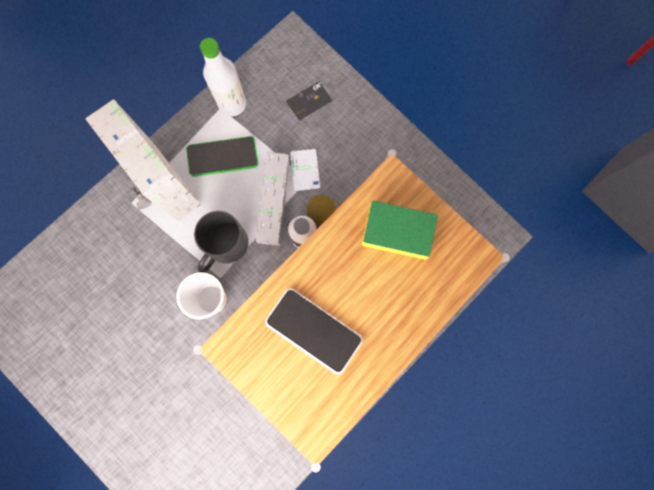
How far away does the mug at (219,239) sit from the point where this was shot? Reply in plain English.

From the viewpoint of this photo, the mug at (219,239) is 111.7 centimetres away.

How far away from the viewer does the bottle at (222,79) sit? Reply in plain English.

Measured from the camera, the bottle at (222,79) is 101.4 centimetres away.

Which of the box at (272,198) or the phone at (313,331) is the shorter distance from the camera? Reply in plain English.

Weighing the box at (272,198) against the phone at (313,331) for camera distance, the nearer is the phone.

Relative to the camera, is the spot at (523,265) nearer than the spot at (254,452)?

no

How far away does the spot at (243,252) sit from the point where this was shot? Reply in plain English.

Seen from the camera, the spot at (243,252) lies at a depth of 109.9 centimetres.

How much more remote from the camera is the spot at (250,262) than the spot at (416,292)? Reply in plain English.

Compared with the spot at (416,292), the spot at (250,262) is farther from the lens by 23.8 centimetres.

